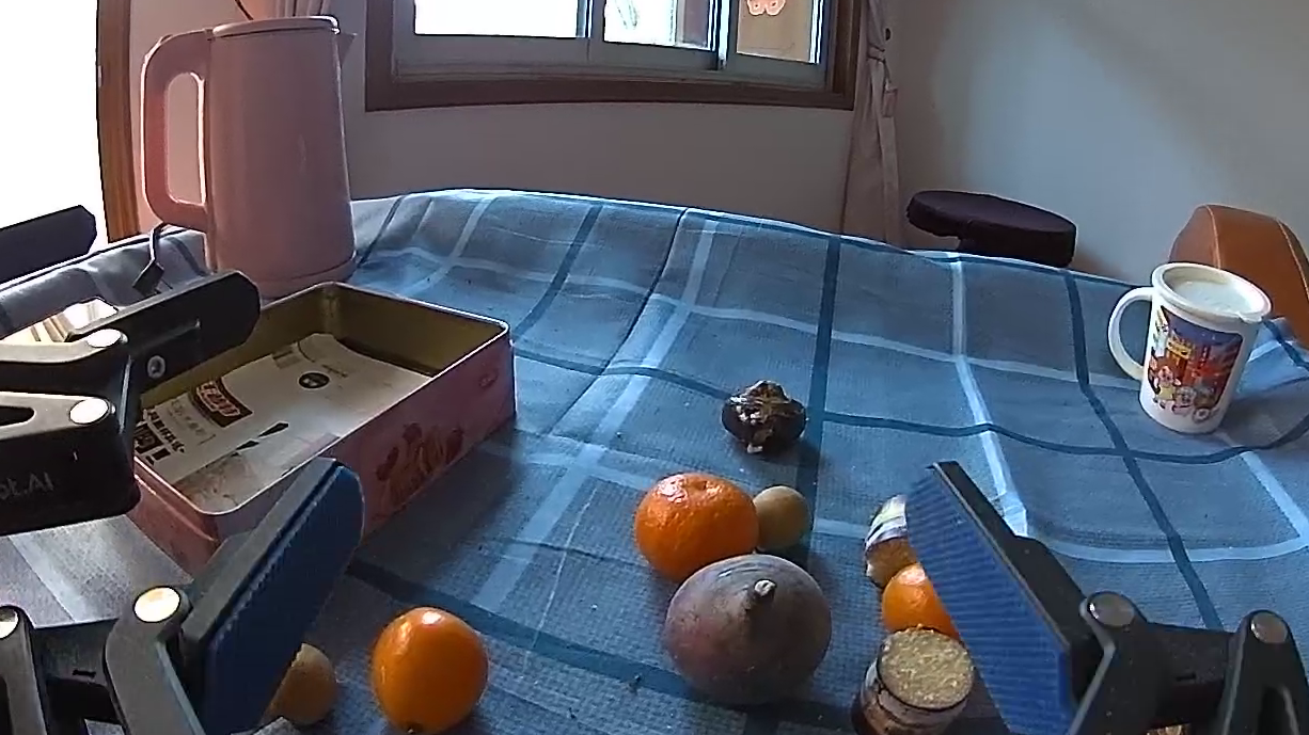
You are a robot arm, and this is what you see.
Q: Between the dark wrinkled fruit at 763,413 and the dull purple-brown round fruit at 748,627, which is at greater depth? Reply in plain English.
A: It's the dark wrinkled fruit.
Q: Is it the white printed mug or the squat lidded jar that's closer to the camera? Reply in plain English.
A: That's the squat lidded jar.
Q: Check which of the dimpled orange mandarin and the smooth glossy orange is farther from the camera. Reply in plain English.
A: I'd go with the dimpled orange mandarin.
